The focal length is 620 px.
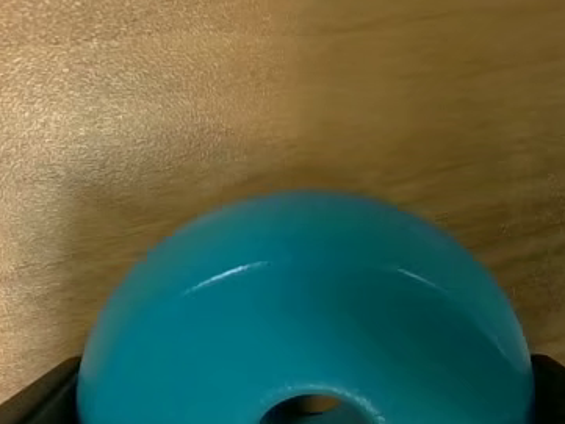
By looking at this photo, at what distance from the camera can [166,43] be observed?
0.08 metres

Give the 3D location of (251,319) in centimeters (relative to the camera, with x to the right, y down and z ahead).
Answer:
(-0.4, 1.3, 7.2)

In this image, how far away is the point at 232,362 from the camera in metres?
0.07

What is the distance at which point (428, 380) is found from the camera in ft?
0.24

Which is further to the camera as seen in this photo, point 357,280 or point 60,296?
point 60,296

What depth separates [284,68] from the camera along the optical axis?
84 millimetres

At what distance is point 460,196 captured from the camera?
3.55 inches

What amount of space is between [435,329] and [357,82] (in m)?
0.04

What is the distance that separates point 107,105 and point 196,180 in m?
0.02

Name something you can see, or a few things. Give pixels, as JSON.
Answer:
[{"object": "light blue ring", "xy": [221, 326]}]

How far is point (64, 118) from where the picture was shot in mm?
85

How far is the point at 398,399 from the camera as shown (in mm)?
75

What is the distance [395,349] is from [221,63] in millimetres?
44

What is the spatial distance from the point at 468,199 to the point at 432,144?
0.01m

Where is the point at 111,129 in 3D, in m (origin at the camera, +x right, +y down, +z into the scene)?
(-0.024, -0.012, 0.086)

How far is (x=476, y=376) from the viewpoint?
0.07 metres
